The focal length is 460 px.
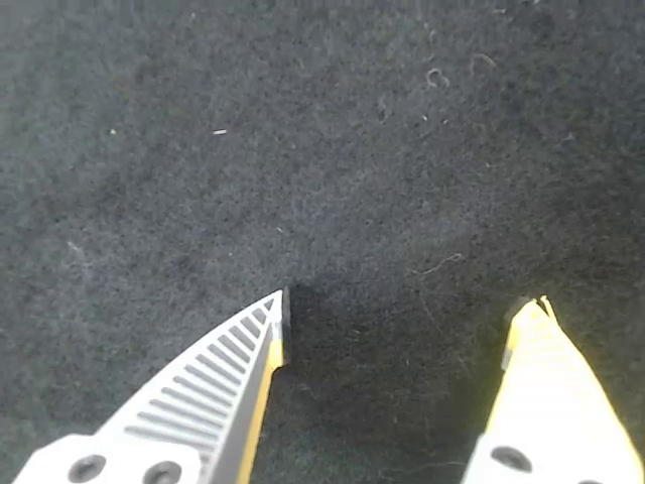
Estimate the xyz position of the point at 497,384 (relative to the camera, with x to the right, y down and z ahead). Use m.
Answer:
(0.050, 0.040, 0.124)

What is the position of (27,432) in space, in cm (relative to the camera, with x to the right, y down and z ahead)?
(-8.0, 5.5, 12.9)

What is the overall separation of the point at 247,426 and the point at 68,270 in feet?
0.229

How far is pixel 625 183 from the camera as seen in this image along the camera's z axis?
0.382 feet

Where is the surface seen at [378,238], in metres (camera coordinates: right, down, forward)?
(0.017, 0.001, 0.120)

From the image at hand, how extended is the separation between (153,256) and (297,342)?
0.045m

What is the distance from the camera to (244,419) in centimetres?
8.6

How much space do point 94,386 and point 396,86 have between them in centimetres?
11.4

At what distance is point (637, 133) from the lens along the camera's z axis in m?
0.115

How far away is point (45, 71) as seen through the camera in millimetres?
117

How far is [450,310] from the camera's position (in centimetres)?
12.2

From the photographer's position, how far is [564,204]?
0.118m

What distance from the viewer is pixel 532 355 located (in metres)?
0.097

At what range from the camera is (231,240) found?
0.121 m

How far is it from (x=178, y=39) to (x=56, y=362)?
0.092 metres

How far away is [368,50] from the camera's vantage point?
0.114m

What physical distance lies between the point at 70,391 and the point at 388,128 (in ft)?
0.367

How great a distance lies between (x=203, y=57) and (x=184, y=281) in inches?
2.28
